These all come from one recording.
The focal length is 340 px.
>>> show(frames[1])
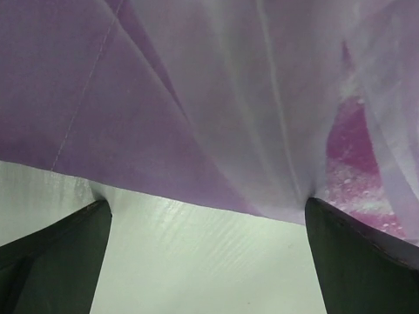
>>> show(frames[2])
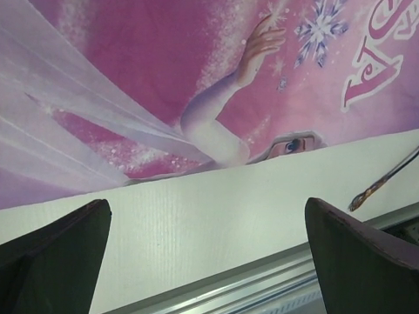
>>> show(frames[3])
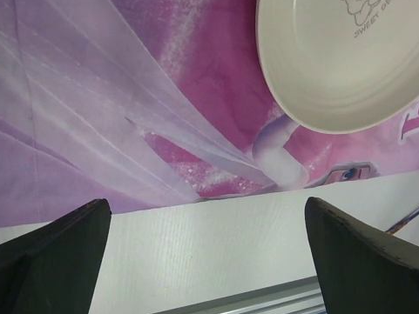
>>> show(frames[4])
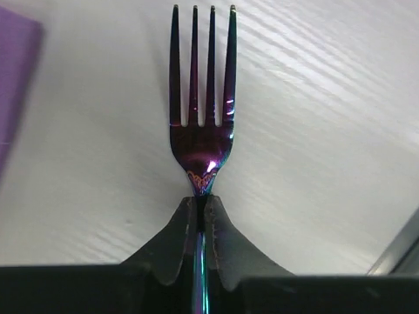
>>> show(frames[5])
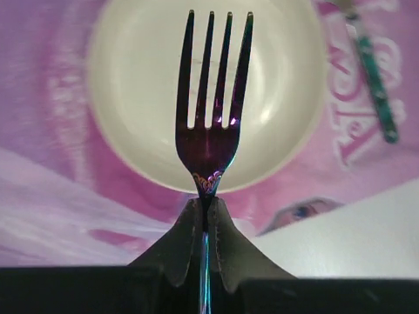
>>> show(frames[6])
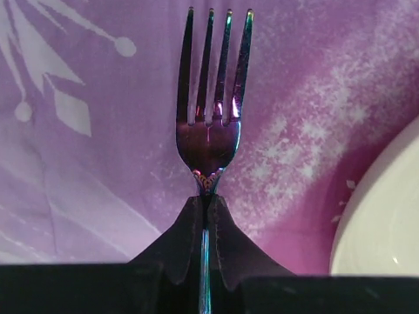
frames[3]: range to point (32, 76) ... 18.9 cm
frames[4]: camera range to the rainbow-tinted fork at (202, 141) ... 12.5 cm
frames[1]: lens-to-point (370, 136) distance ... 12.6 cm
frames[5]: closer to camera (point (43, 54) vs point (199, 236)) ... Point (199, 236)
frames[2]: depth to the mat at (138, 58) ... 22.2 cm
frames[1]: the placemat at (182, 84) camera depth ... 9.9 cm
